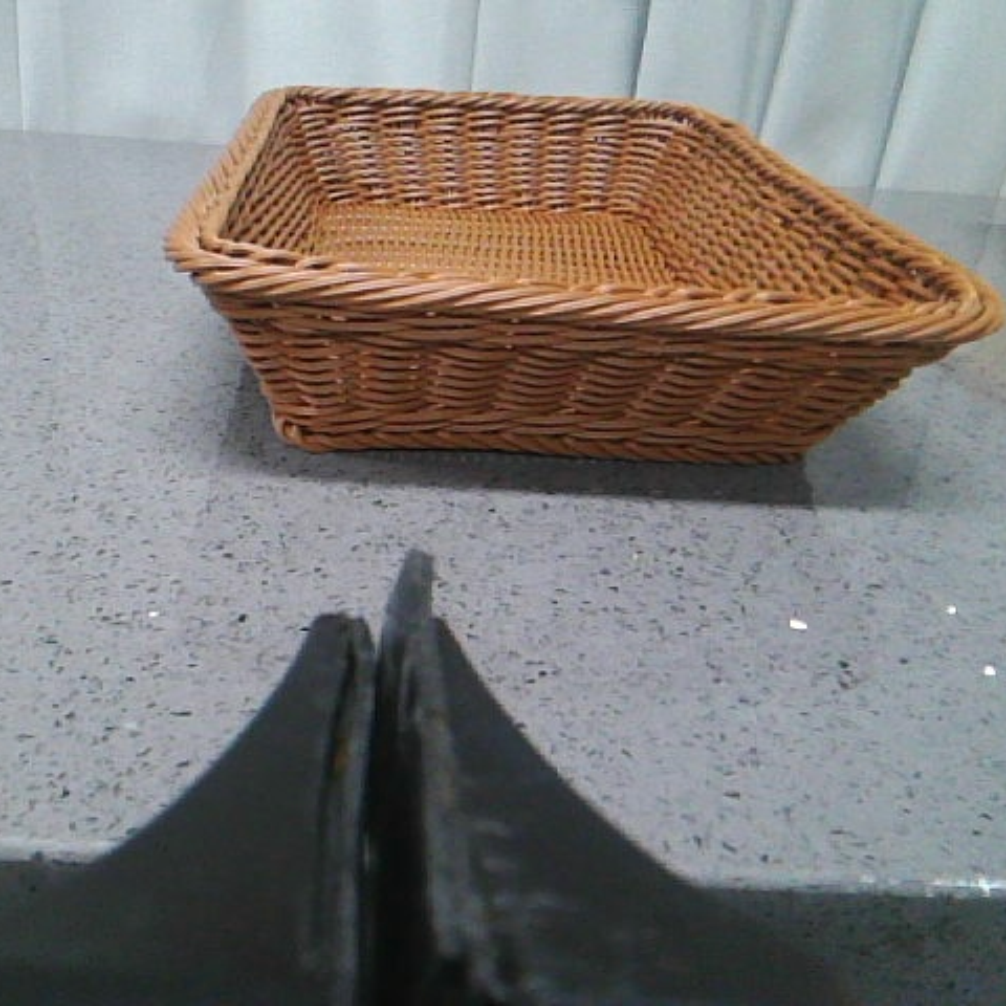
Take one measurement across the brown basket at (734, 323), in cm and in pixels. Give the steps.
Physical size ≈ 23.2 cm
Opposite edges: (176, 265), (991, 287)
Size in pixels = √((991 − 176)² + (287 − 265)²) = 815 px
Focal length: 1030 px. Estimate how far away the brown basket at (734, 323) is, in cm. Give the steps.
Distance from the camera = focal length × physical size ÷ size in pixels = 1030 × 23.2 ÷ 815 = 29.3 cm
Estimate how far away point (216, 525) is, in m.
0.283
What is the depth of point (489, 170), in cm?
56.6
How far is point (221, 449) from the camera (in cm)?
32.2
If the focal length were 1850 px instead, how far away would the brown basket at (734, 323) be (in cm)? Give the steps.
Distance from the camera = focal length × physical size ÷ size in pixels = 1850 × 23.2 ÷ 815 = 52.7 cm
